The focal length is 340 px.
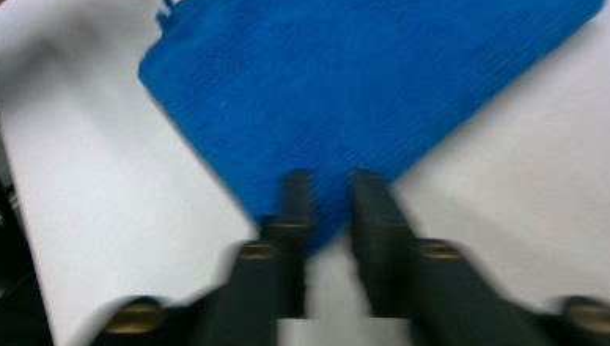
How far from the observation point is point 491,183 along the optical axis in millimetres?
118

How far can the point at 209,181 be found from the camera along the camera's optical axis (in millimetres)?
149

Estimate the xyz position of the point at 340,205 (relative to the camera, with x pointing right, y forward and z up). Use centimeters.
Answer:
(1.0, 9.8, -0.9)

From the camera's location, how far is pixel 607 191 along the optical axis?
10.7 centimetres

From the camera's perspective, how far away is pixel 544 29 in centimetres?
10.6

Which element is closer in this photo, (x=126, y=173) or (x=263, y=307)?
(x=263, y=307)

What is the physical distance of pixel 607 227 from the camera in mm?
103

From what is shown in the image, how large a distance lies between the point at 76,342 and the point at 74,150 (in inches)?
4.09

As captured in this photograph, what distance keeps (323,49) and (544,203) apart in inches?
4.03

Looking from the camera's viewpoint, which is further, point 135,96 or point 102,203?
point 135,96

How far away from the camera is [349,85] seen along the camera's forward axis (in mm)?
129

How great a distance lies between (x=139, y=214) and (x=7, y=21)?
0.269 metres

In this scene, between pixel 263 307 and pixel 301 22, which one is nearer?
pixel 263 307

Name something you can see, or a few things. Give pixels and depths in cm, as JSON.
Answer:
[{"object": "towel", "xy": [360, 80], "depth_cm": 12.7}]

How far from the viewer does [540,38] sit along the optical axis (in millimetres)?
106

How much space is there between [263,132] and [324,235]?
5.4 cm

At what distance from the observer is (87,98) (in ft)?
0.665

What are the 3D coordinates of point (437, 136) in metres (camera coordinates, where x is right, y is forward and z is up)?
(0.040, 0.104, 0.011)
